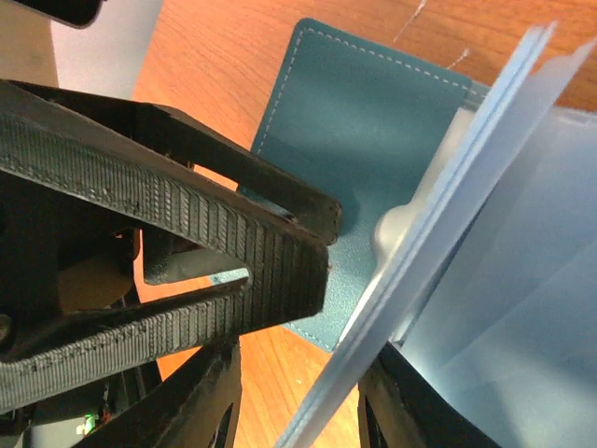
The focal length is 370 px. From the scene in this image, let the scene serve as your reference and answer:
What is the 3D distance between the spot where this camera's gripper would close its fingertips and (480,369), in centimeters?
5.4

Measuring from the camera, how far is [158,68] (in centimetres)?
36.9

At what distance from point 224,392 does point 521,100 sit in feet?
0.373

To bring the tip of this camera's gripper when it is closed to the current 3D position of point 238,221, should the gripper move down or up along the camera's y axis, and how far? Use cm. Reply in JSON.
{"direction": "up", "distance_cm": 3.3}

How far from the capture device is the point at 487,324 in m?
0.106

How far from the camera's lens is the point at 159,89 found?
358mm

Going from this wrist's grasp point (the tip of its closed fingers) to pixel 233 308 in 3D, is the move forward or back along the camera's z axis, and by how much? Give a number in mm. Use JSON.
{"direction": "back", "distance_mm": 24}

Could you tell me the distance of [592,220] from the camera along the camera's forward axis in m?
0.091

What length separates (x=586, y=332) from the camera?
0.291 ft

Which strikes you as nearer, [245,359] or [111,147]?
[111,147]

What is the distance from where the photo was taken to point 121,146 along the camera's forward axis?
6.7cm

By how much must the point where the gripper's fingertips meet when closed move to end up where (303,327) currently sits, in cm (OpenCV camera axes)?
(0.0, 0.5, 3.6)

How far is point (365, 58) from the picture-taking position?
113 millimetres

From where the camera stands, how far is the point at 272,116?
127 millimetres

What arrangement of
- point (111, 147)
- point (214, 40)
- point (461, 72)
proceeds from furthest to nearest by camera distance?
point (214, 40), point (461, 72), point (111, 147)

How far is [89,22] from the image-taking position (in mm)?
108

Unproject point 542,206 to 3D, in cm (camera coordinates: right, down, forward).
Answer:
(6.8, -0.4, 10.0)

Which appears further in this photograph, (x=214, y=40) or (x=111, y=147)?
(x=214, y=40)

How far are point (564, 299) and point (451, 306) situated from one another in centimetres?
3.1

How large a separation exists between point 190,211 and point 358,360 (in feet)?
0.179

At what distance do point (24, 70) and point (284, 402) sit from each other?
0.160 metres

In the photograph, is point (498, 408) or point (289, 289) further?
point (498, 408)

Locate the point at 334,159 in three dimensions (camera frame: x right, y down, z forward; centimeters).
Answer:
(1.2, -2.1, 12.1)

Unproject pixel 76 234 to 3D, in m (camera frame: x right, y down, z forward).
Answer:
(-0.066, 0.004, 0.108)

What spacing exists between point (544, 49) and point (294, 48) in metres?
0.074

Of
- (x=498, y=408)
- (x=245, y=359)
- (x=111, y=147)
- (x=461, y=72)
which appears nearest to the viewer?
(x=111, y=147)

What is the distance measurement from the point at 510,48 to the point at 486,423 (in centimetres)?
11.1
